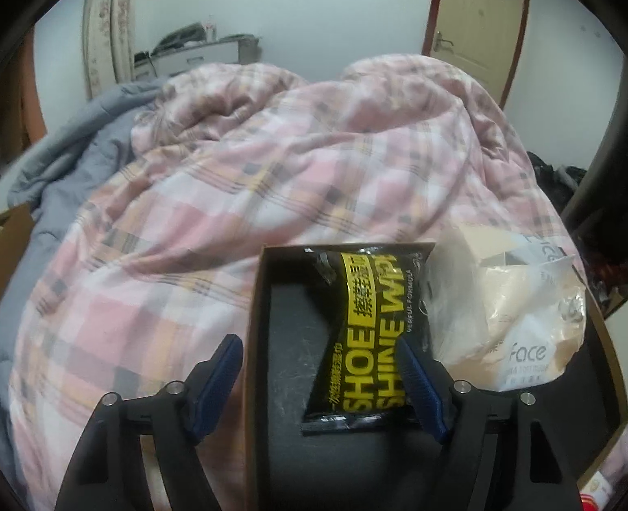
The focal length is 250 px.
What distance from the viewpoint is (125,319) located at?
0.335ft

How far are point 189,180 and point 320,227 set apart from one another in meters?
0.115

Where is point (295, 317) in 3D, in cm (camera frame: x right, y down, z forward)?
(-1.2, 3.9, 15.4)

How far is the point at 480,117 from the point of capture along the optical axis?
1.318ft

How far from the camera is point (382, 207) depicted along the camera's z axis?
9.47 inches

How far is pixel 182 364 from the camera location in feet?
0.336

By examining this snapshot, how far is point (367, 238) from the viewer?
22.3 centimetres

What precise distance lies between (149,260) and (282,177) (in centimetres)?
12.4

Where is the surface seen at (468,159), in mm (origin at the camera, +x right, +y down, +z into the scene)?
(255, -164, 336)

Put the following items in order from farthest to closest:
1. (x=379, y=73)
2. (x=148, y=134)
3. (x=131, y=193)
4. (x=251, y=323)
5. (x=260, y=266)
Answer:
(x=379, y=73) > (x=148, y=134) > (x=131, y=193) > (x=260, y=266) > (x=251, y=323)

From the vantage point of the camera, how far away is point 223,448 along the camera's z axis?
83 millimetres

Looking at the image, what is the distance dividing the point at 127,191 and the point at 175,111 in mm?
227

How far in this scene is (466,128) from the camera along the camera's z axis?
357 millimetres

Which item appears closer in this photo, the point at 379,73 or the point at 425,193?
the point at 425,193

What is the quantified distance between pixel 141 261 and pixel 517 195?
0.545m

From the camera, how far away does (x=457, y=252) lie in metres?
0.122

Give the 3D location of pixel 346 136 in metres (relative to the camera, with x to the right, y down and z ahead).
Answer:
(0.038, -0.144, 0.276)

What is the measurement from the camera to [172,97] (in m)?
0.394

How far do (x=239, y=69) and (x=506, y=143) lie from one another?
61.2 cm

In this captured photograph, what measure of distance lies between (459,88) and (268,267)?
1.852 ft

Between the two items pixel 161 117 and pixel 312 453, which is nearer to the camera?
pixel 312 453

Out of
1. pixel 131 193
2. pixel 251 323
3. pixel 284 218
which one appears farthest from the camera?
pixel 131 193

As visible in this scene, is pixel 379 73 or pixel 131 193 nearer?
pixel 131 193
